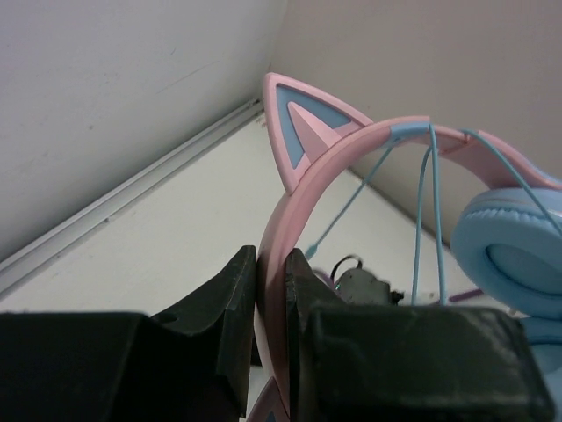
distance from camera to the point at (516, 202) (inches):
6.7
the point at (21, 22) z-depth (inches):
13.9
distance camera to the point at (279, 112) (inches):
5.6
camera-to-point at (455, 145) distance (inches):
6.9
